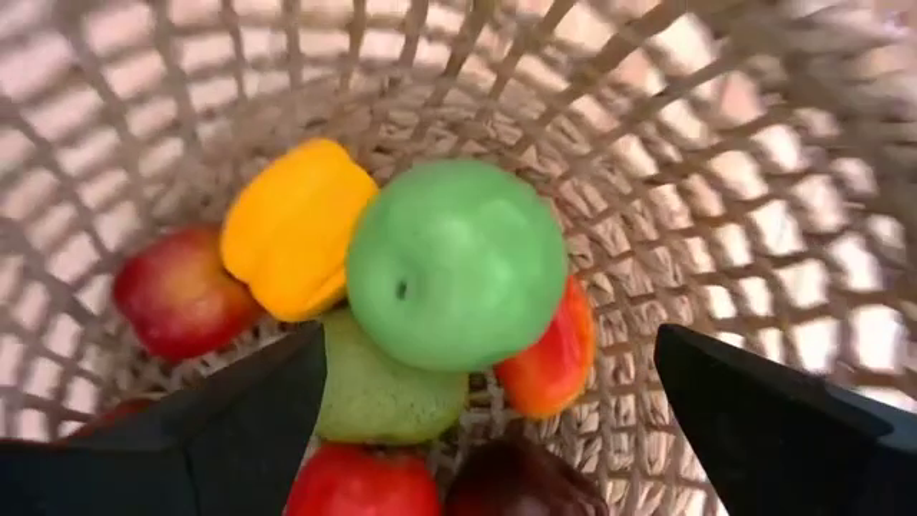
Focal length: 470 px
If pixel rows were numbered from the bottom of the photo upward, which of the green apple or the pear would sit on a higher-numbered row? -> the green apple
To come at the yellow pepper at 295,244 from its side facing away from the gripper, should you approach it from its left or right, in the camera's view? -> left
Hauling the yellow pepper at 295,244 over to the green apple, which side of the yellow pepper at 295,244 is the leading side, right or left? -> right
